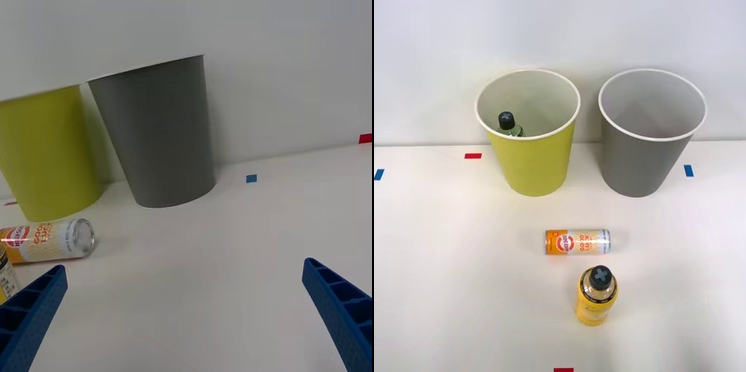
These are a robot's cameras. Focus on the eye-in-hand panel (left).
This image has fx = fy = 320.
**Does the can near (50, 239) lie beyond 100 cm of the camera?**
no

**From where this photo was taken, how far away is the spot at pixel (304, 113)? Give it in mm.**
633 mm

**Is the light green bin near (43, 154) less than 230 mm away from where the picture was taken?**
no

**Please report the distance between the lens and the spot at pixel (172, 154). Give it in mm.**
514 mm

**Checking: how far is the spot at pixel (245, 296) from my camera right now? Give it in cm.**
30.9 cm

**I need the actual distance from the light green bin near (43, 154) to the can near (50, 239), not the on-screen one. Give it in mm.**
197 mm

